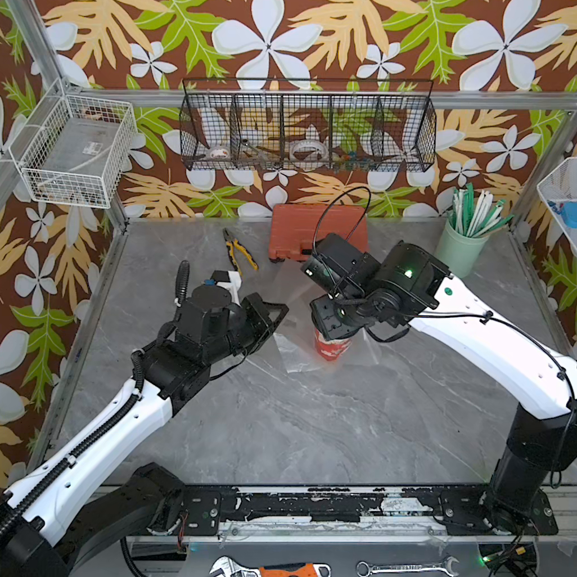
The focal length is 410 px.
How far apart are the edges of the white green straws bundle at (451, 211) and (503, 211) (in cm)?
12.1
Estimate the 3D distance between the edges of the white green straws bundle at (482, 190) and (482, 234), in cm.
10.8
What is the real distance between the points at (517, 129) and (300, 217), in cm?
60.2
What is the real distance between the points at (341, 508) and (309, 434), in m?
0.14
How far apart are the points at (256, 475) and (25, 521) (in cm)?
47.4
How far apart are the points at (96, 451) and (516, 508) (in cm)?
60.0
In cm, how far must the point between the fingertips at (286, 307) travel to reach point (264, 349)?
8.8
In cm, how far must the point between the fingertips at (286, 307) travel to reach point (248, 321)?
11.2
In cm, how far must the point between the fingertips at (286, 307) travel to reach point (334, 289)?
24.7
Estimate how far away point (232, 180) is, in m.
1.16
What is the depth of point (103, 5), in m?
0.81
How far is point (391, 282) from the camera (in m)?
0.44
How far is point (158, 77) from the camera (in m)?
0.93
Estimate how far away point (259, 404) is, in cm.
88.6
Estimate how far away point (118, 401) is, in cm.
50.2
